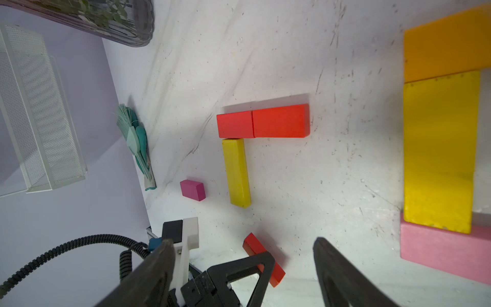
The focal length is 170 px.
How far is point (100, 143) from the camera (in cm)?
55.3
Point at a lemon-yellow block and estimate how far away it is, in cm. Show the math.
Location: (236, 173)
Endpoints: (232, 138), (241, 207)
Span in pixels = sqrt((241 - 232)**2 + (207 - 138)**2) = 70 px
Actual span ~ 9.0 cm
Depth = focal length * actual span / span in pixels = 170 * 9.0 / 70 = 21.9 cm
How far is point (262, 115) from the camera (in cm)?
18.5
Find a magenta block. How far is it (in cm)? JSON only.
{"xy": [192, 190], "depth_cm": 31.9}
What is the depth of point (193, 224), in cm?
22.9
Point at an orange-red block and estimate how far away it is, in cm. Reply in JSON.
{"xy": [280, 121], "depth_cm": 17.3}
